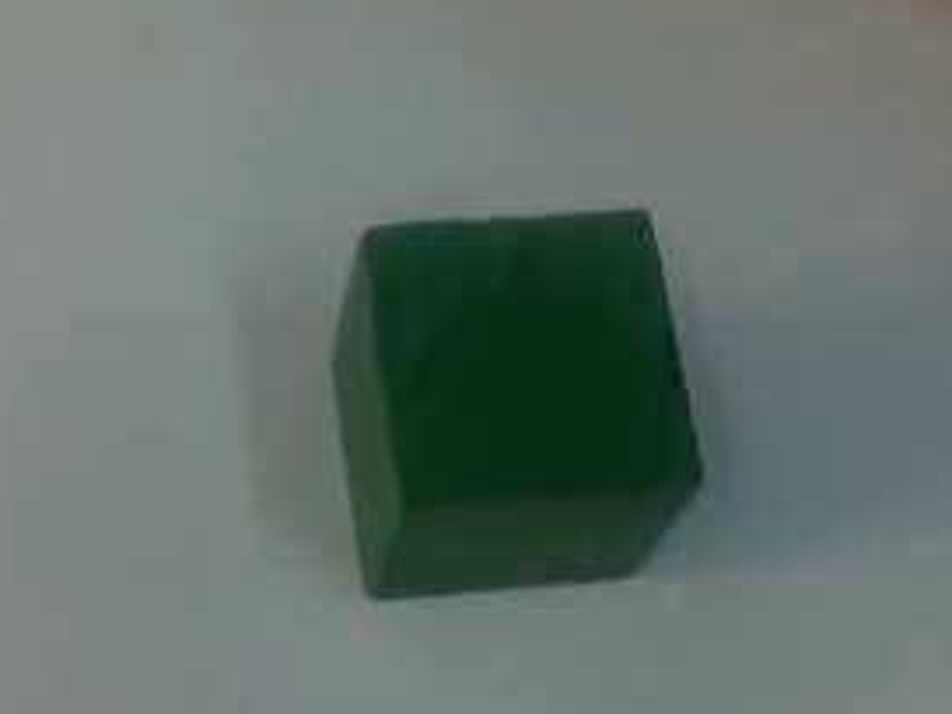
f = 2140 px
Is the green cube small enough across to fit a 29 millimeters opening?
No.
Camera-to-green cube range? Use millimeters.
336 millimeters.
